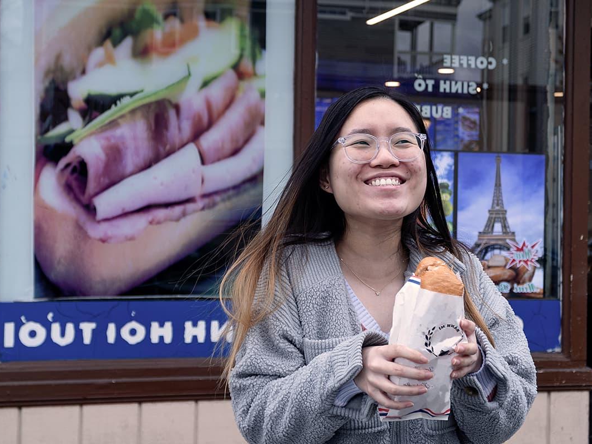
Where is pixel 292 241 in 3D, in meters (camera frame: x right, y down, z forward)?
(-0.01, 0.05, 1.85)

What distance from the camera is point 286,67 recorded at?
4007mm

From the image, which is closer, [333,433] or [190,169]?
[333,433]

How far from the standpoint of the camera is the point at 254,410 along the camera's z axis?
161 centimetres

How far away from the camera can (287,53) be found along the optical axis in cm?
400

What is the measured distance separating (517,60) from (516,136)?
1.62 ft

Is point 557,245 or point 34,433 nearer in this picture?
point 34,433

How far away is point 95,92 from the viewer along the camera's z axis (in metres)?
3.80

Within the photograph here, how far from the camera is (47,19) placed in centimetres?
375

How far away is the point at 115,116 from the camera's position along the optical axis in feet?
12.5

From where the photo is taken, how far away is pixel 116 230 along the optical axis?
3.84 meters

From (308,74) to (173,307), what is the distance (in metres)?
1.57

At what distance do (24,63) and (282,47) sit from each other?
1.46 meters

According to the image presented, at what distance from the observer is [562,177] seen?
4249mm

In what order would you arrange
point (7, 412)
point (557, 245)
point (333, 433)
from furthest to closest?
point (557, 245)
point (7, 412)
point (333, 433)

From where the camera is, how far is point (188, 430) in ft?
12.4

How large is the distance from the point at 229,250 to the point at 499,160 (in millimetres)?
1795

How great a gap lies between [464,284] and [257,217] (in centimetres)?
235

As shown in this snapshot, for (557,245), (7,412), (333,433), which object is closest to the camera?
(333,433)

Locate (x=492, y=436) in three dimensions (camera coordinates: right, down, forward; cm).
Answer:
(48, 52, 163)

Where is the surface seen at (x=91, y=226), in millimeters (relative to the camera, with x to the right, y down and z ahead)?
(-1164, 27, 3808)

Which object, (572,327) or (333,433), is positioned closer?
(333,433)

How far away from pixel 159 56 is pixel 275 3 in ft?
2.48
